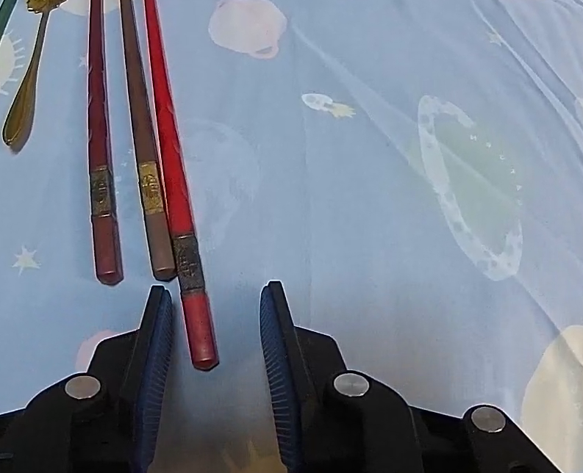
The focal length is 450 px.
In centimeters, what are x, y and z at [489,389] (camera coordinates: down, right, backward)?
(4.5, 5.8, -11.9)

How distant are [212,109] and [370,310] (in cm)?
8.9

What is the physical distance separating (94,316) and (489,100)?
0.163m

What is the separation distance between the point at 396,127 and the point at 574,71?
4.30 inches

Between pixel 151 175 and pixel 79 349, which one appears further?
pixel 151 175

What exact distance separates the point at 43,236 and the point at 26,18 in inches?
5.22

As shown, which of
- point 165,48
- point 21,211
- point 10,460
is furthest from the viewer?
point 165,48

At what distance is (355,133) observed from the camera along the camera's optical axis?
0.156m

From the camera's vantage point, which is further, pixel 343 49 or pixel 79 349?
pixel 343 49

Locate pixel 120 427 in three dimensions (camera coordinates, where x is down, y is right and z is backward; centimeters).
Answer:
(3.4, -2.8, -7.1)

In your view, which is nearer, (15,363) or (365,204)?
(15,363)

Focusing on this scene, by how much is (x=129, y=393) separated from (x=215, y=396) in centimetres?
4.2

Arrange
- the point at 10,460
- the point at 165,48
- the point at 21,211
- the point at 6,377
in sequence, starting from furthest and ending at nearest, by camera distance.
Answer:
the point at 165,48
the point at 21,211
the point at 6,377
the point at 10,460

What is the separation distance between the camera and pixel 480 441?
6.9cm

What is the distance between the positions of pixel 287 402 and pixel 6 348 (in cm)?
9.2

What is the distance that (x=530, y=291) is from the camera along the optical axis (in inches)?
5.21

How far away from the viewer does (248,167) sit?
0.148m

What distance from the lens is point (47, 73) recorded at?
0.166 metres

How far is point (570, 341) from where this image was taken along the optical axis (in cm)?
12.5

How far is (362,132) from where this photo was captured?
0.156 m

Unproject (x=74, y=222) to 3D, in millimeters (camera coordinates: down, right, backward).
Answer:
(-3, -70, -137)

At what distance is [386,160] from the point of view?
15.1 centimetres

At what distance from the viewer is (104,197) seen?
0.453ft
